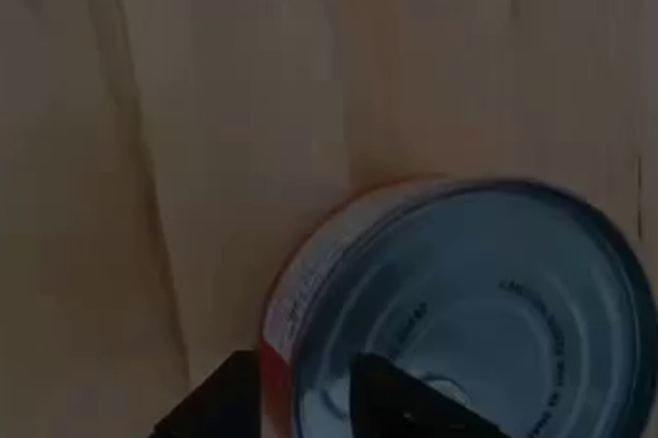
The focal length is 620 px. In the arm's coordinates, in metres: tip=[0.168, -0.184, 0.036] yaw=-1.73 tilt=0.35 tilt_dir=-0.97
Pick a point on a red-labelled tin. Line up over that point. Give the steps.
Red-labelled tin: at (471, 358)
Going straight down, the gripper lands at: (291, 367)
Gap right in the picture ≈ 0.039 m
Gap up in the picture ≈ -0.001 m
Picture right, in the arm's axes = (cos(yaw), sin(yaw)) = (cos(-1.73), sin(-1.73)) = (-0.159, -0.987)
Picture up, in the arm's axes = (-sin(yaw), cos(yaw)) = (0.987, -0.159)
Move = gap right × picture right + gap up × picture up = 0.039 × (-0.159, -0.987) + (-0.001) × (0.987, -0.159) = (-0.007, -0.038) m
Target = tip + move = (0.168, -0.184) + (-0.007, -0.038) = (0.161, -0.222) m
Length of the move = √((-0.007)² + (-0.038)²) = 0.039 m
Lined up to begin with (within 0.02 m)? 0.039 ≥ 0.02, so no
